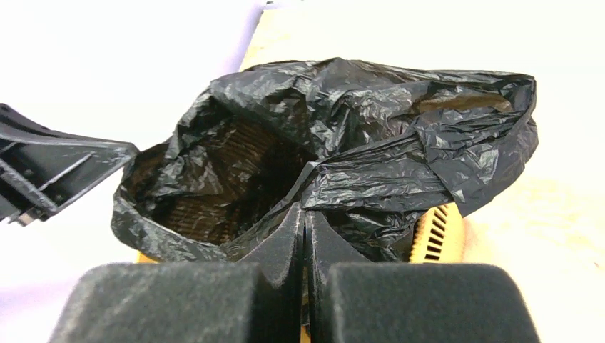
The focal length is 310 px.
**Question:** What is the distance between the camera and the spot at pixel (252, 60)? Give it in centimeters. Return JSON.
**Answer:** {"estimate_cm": 76.9}

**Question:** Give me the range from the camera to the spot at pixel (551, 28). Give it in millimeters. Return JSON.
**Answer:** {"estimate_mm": 414}

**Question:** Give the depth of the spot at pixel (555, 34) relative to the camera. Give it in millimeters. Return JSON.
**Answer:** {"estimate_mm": 409}

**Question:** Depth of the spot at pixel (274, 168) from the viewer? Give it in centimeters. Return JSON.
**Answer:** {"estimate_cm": 32.9}

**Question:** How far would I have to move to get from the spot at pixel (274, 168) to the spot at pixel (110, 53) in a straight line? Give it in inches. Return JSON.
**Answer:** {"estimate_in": 20.3}

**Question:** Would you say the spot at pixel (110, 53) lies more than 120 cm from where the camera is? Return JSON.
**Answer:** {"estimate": false}

